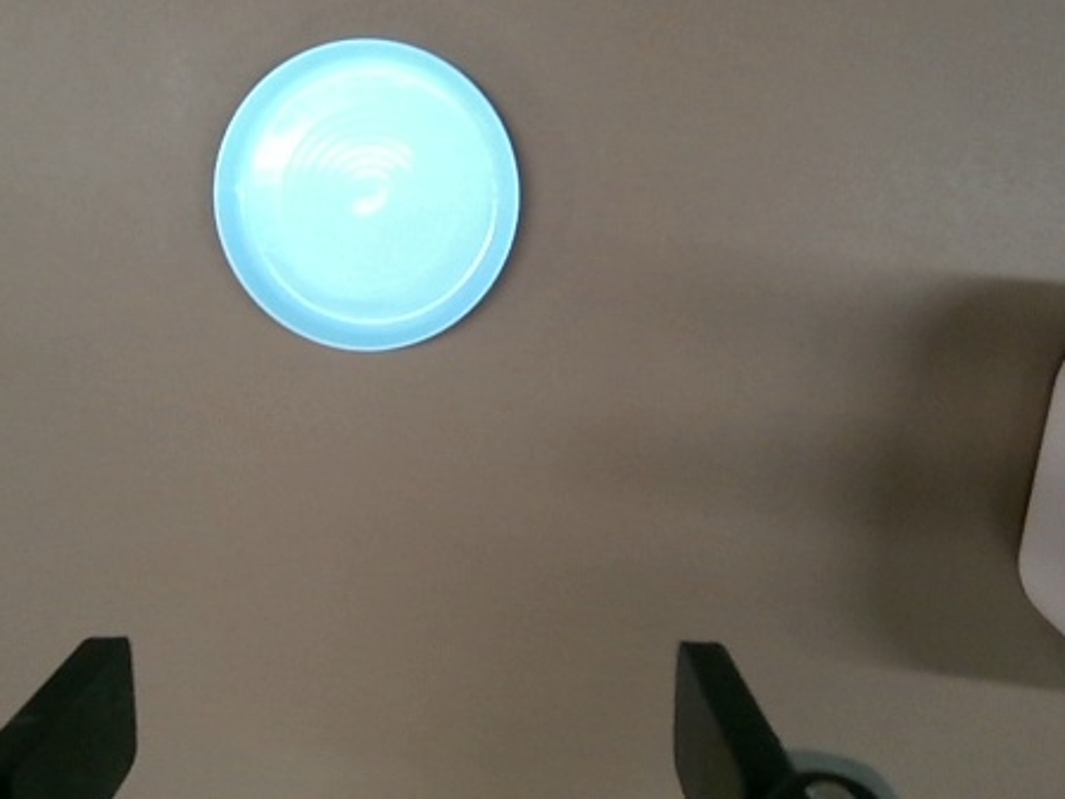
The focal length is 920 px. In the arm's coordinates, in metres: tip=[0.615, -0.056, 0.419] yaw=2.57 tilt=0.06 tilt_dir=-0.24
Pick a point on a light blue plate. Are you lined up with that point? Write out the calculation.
Light blue plate: at (367, 170)
Going straight down, the gripper lands at: (485, 371)
Error right in the image: about -0.071 m
Error up in the image: about 0.127 m
Image right, in the arm's axes = (cos(yaw), sin(yaw)) = (cos(2.57), sin(2.57)) = (-0.841, 0.541)
Image up, in the arm's axes = (-sin(yaw), cos(yaw)) = (-0.541, -0.841)
Move = error right * image right + error up * image up = -0.071 * (-0.841, 0.541) + 0.127 * (-0.541, -0.841) = (-0.009, -0.145) m
Target = tip + move = (0.615, -0.056) + (-0.009, -0.145) = (0.606, -0.201) m
Distance to move = sqrt((-0.009)^2 + (-0.145)^2) = 0.145 m
Lined up (within 0.02 m)? 0.145 >= 0.02, so no
